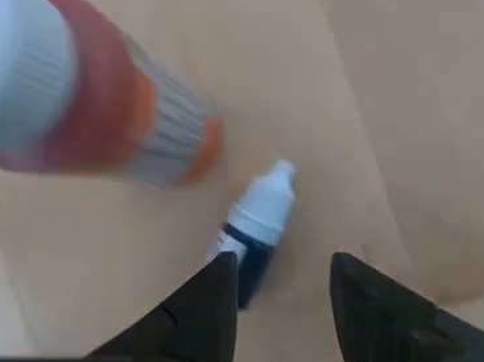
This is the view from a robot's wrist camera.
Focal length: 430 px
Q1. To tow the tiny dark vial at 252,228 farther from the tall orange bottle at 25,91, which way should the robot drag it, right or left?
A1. Right.

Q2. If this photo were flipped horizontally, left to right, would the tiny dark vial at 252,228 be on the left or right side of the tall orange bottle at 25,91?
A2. Left.

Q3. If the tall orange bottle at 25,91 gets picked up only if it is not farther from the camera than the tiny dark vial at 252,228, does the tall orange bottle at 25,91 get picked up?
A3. Yes.

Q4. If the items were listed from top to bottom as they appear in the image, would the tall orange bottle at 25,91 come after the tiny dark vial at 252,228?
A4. No.

